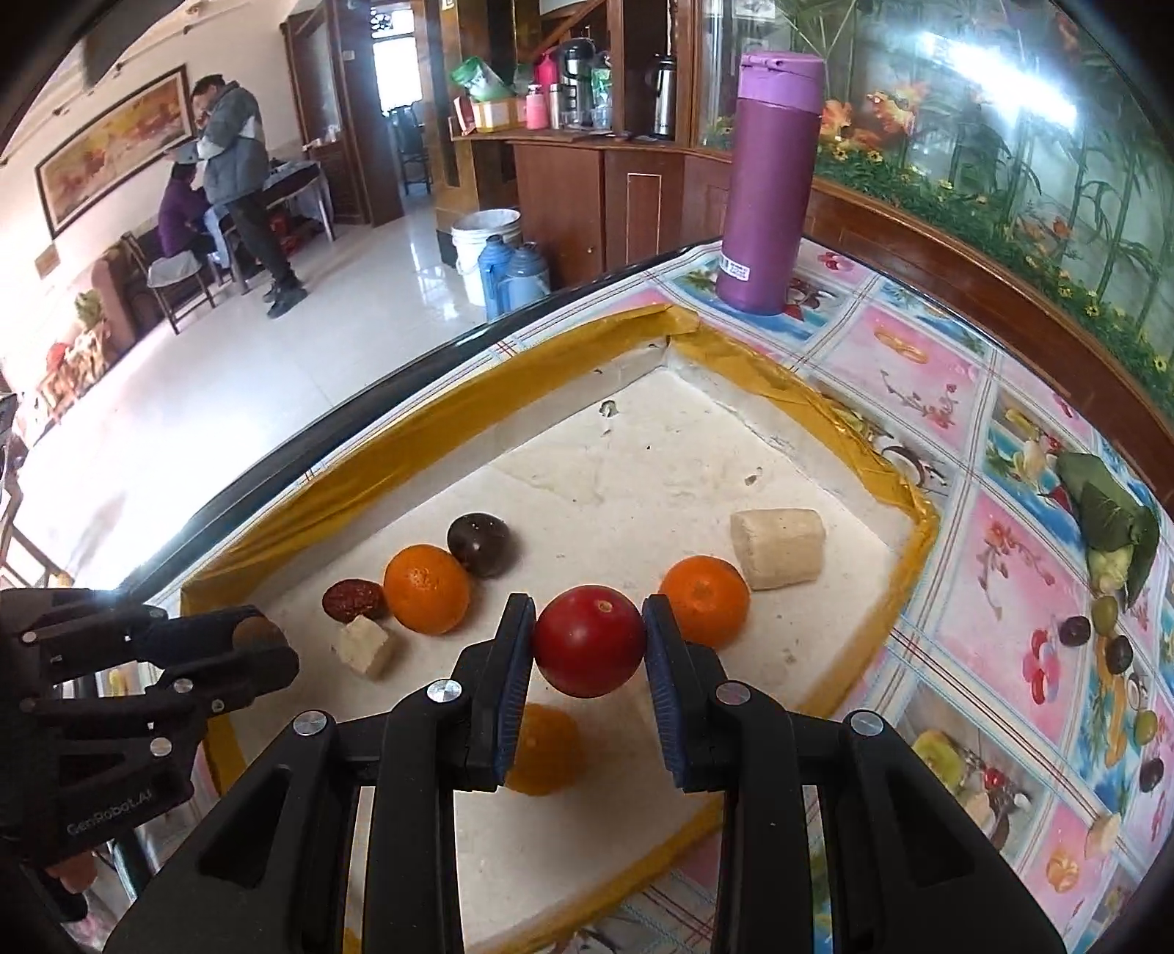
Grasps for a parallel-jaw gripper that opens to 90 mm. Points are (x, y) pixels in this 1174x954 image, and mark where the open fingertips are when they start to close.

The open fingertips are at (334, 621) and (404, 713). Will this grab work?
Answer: Yes

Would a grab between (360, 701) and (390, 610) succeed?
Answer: No

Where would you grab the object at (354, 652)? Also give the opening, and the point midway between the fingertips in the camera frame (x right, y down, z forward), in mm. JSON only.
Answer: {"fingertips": [[348, 618], [420, 681]], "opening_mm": 46, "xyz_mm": [-83, 65, 164]}

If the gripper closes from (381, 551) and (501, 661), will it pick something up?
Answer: Yes

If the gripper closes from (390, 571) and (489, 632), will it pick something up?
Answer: Yes

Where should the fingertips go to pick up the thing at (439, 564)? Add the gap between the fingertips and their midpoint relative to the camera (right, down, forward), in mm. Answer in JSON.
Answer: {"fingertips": [[379, 601], [493, 597]], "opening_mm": 51, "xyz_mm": [-62, 45, 176]}

